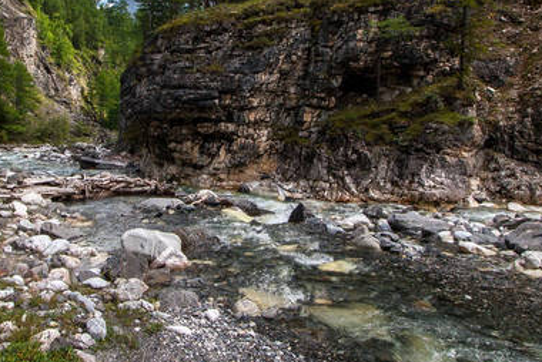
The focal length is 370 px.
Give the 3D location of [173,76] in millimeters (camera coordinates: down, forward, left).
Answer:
(-6804, 22449, 6391)

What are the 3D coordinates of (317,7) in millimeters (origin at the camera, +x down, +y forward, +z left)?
(-10577, 21909, -2610)

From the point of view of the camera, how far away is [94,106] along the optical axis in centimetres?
5850

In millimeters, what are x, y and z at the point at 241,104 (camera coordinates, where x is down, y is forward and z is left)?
(-4594, 21313, 1893)

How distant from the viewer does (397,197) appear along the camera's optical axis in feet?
58.3

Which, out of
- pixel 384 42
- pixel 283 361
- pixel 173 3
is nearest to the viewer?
pixel 283 361

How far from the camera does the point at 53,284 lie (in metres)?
6.37

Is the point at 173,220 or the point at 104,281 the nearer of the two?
the point at 104,281

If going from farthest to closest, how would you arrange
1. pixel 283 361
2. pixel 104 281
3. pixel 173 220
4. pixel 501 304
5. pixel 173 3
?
pixel 173 3 → pixel 173 220 → pixel 501 304 → pixel 104 281 → pixel 283 361

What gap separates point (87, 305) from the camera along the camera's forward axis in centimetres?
600

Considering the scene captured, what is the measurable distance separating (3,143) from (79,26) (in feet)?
137

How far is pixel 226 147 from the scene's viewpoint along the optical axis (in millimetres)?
21344

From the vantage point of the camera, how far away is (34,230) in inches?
380

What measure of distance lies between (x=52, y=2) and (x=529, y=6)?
67.8 m

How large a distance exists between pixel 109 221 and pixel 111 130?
4542 cm

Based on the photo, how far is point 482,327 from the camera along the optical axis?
299 inches

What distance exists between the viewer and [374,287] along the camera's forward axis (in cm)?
904

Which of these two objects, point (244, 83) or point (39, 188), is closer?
point (39, 188)

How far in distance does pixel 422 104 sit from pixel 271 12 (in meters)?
10.7

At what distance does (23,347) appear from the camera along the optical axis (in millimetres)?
4429

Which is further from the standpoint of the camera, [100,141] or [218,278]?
[100,141]

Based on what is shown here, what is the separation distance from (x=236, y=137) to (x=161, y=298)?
15.0 metres

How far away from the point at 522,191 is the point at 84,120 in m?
53.9
